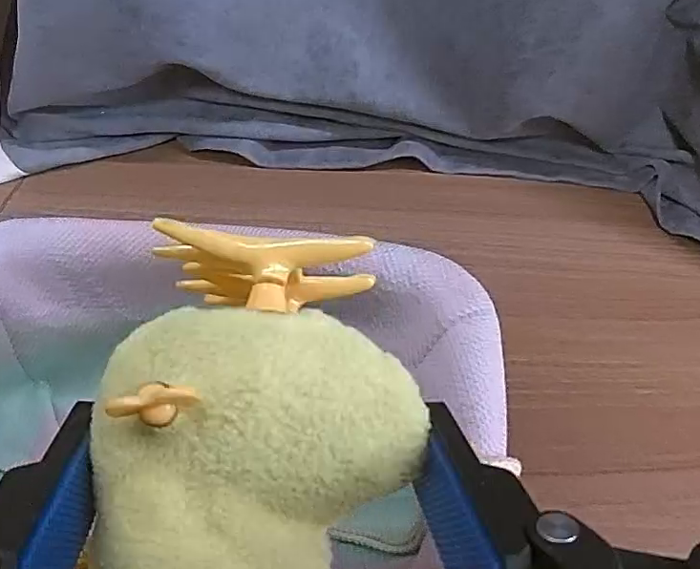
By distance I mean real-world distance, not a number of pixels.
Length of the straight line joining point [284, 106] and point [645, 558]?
41.3 cm.
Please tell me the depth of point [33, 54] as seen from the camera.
35.7 cm.
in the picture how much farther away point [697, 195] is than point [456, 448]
29.9 cm.
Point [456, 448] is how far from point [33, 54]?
40.4 cm.
